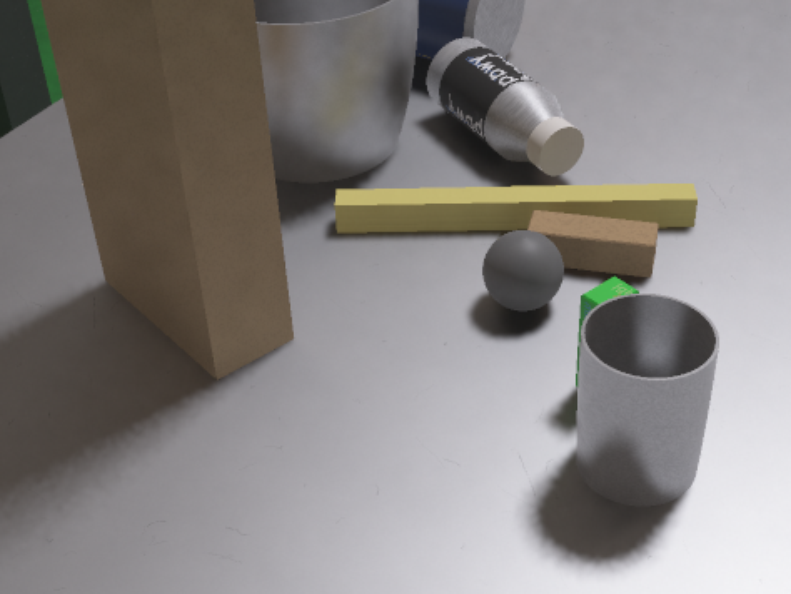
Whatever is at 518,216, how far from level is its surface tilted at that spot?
90°.

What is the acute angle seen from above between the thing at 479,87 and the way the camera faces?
27°.

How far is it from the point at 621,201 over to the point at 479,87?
11.5 cm.

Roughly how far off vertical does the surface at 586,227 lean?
90°.

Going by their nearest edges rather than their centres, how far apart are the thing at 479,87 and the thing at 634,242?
4.6 cm.

